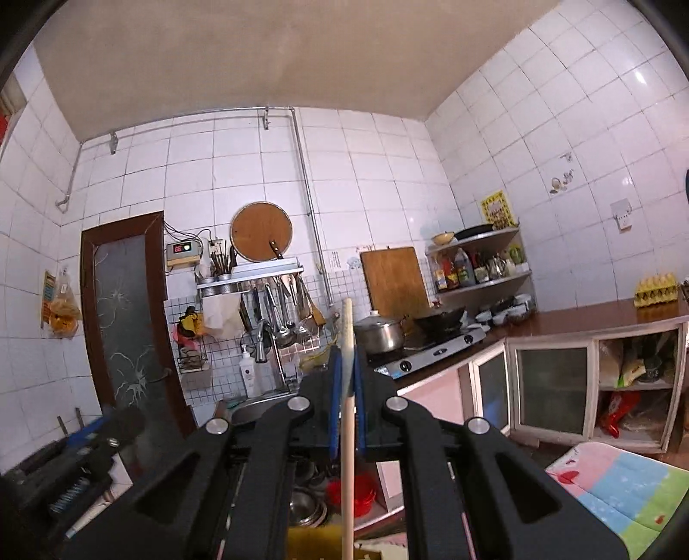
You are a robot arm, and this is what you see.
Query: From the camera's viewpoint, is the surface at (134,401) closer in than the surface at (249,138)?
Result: Yes.
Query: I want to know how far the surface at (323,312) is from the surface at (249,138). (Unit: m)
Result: Approximately 1.30 meters.
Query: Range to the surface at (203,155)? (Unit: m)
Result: Approximately 1.43 meters.
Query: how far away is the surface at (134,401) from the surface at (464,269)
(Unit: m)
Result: Approximately 2.33 meters.
